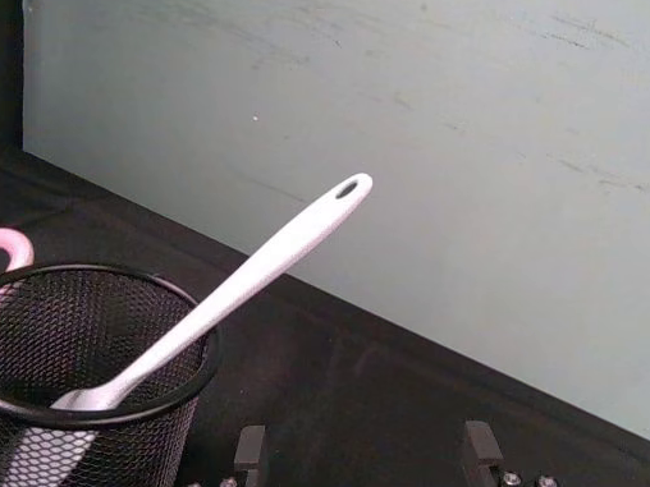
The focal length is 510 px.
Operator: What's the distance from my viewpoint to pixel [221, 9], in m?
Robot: 0.706 metres
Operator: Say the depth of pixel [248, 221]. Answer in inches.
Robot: 31.8 inches
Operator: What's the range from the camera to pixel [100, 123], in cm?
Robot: 83.5 centimetres
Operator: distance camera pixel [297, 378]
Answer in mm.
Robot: 340 millimetres
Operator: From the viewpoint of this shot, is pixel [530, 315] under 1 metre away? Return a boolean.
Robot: true
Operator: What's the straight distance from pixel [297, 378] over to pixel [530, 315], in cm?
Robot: 48.9 centimetres
